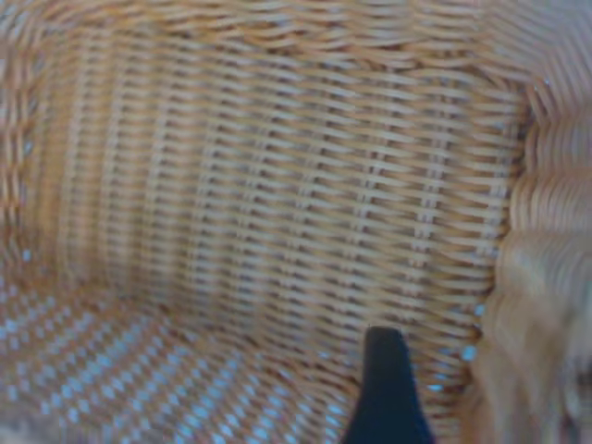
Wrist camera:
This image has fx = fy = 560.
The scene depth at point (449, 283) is 21.5 centimetres.
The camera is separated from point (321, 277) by 23.3 centimetres.
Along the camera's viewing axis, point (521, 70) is 19.2 centimetres out.
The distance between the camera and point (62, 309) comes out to 25.5 centimetres.
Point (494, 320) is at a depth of 19.3 centimetres.
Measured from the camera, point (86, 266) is 27.3 centimetres away.
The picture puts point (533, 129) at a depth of 19.7 centimetres.
